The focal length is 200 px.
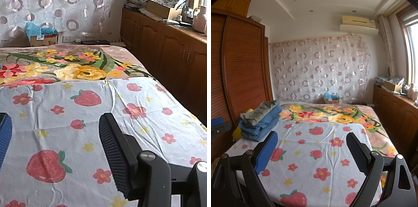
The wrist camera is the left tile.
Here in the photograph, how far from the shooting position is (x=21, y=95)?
1.659ft

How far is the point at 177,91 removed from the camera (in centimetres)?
174.1

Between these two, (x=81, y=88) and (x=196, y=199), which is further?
(x=81, y=88)

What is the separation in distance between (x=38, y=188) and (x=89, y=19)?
2.115 m

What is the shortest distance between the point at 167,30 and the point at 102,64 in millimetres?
793

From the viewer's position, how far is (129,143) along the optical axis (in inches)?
3.78

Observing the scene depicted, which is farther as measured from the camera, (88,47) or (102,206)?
(88,47)

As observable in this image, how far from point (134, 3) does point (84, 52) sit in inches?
42.04

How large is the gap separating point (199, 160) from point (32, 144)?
1.204 feet

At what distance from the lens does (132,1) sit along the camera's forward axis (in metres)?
2.099

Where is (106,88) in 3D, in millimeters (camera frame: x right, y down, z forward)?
(10, -45, 601)

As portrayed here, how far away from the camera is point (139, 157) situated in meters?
0.085

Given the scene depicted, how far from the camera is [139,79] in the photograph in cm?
67.5

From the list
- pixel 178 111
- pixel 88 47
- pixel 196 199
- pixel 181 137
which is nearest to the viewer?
pixel 196 199

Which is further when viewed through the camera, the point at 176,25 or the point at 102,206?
the point at 176,25

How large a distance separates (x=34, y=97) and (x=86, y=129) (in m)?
0.176

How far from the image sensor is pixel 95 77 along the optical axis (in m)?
1.199

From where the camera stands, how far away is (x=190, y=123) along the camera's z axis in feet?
1.678

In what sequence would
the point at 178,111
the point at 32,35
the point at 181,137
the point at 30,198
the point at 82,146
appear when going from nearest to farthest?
the point at 30,198
the point at 82,146
the point at 181,137
the point at 178,111
the point at 32,35

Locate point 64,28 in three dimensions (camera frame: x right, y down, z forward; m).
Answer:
(-0.427, -0.832, 2.078)

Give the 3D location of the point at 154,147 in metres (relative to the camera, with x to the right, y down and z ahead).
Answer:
(0.117, 0.099, 0.430)

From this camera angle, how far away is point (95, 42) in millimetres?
2217

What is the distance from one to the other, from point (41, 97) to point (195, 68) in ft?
4.531
